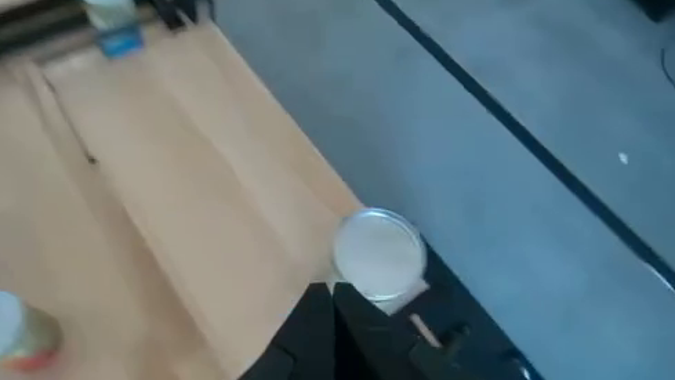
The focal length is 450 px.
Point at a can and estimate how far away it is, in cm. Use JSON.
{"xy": [6, 333], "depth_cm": 41.8}
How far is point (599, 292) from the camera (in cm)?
135.7
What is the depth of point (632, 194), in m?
1.523
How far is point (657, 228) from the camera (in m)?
1.472
